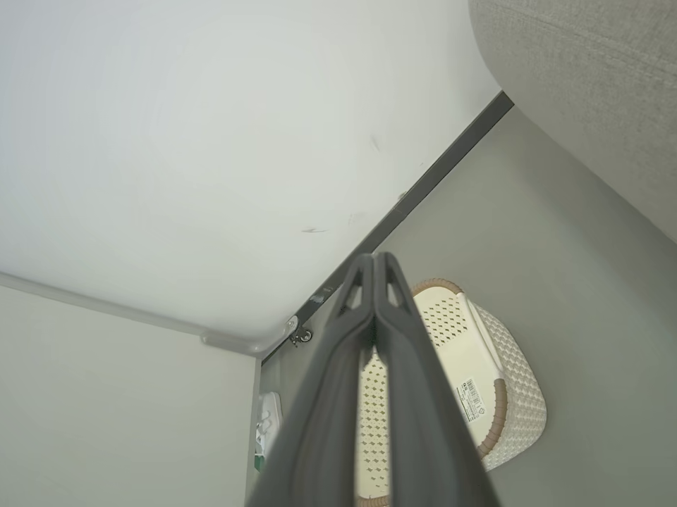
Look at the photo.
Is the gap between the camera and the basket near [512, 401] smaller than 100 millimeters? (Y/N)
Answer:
N
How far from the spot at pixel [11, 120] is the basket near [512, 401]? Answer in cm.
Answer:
83.1 centimeters
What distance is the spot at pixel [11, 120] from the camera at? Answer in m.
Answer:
0.571 meters
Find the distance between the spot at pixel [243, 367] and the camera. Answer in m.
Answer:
0.999 meters
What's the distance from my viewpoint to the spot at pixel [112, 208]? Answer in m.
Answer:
0.714 meters
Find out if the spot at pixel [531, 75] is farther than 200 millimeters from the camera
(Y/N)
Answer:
Y
